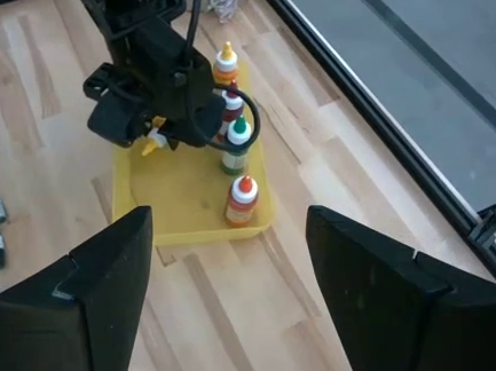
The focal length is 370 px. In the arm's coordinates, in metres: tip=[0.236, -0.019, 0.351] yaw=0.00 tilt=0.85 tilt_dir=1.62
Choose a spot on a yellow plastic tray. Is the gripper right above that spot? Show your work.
Yellow plastic tray: pixel (174, 181)
Spot straight below the gripper: (228, 325)
Error right in the image ≈ -0.070 m
Error up in the image ≈ 0.183 m
Image right, in the arm's axes = (cos(yaw), sin(yaw)) = (cos(0.00), sin(0.00)) = (1.000, 0.000)
Image up, in the arm's axes = (-sin(yaw), cos(yaw)) = (0.000, 1.000)
Move = error right × image right + error up × image up = -0.070 × (1.000, 0.000) + 0.183 × (0.000, 1.000) = (-0.070, 0.183) m
Goal = tip + move = (0.236, -0.019) + (-0.070, 0.183) = (0.166, 0.164) m
Length of the move = √((-0.070)² + 0.183²) = 0.196 m
Lined up (within 0.02 m)? 0.196 ≥ 0.02, so no
